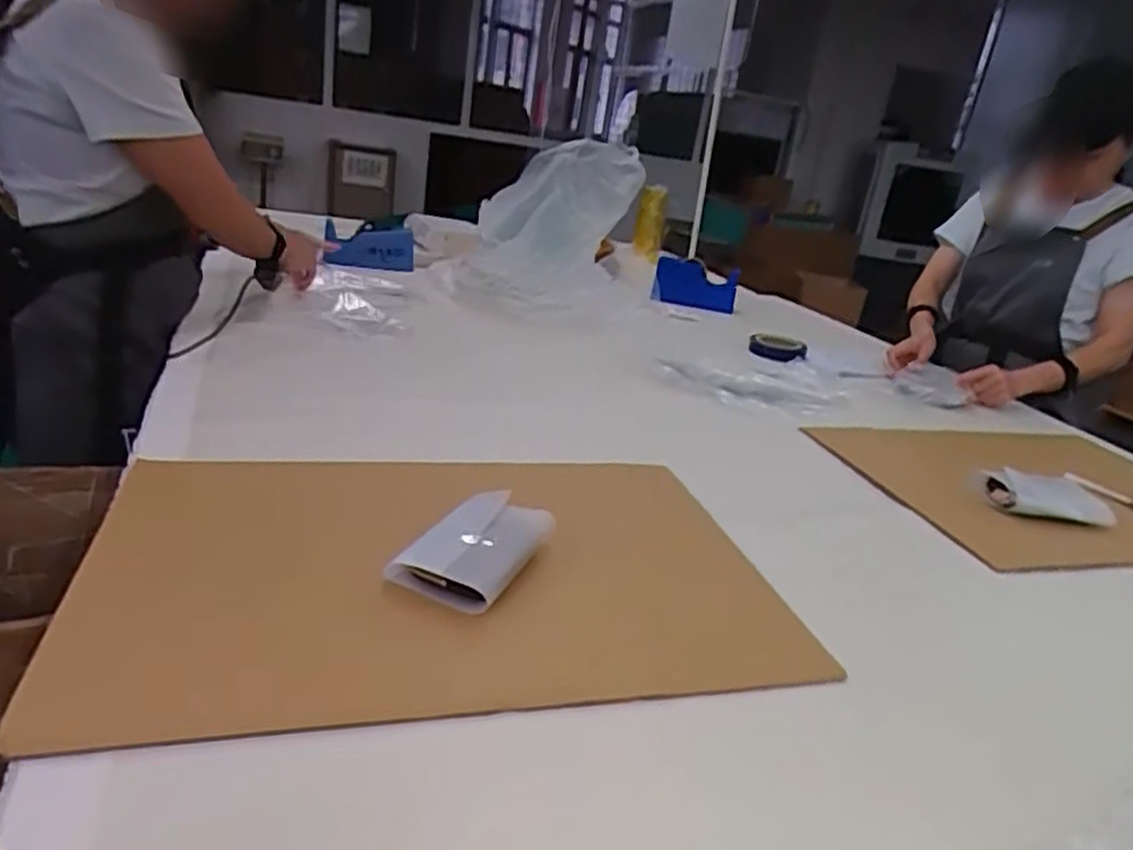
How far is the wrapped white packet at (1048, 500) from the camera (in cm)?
95.1
